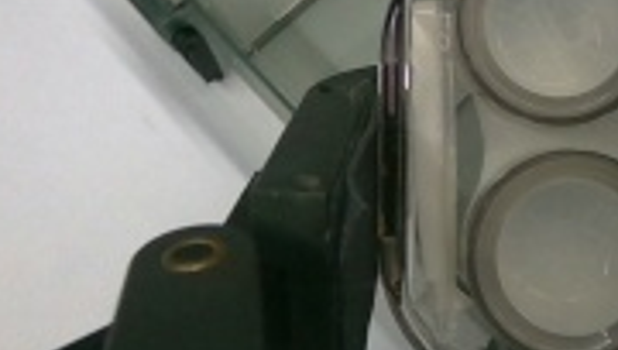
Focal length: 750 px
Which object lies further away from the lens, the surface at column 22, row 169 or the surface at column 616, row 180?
surface at column 22, row 169

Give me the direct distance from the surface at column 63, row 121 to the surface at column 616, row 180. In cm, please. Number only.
16.0

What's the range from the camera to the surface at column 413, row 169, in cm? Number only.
8.4

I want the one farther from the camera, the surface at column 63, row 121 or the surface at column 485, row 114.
surface at column 63, row 121

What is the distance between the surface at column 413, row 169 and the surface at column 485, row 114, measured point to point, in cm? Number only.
1.0

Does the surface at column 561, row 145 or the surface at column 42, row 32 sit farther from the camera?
surface at column 42, row 32

